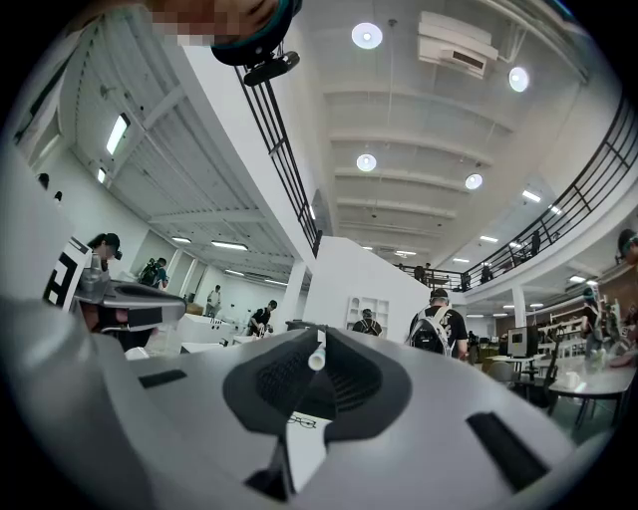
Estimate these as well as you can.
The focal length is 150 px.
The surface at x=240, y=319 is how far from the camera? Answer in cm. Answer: 601.9
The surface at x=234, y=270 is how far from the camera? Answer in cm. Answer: 620.1
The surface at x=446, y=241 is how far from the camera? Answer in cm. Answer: 699.1
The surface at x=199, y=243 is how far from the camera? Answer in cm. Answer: 467.9
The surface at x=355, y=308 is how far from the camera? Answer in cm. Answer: 369.3
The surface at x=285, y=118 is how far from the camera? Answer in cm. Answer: 234.6
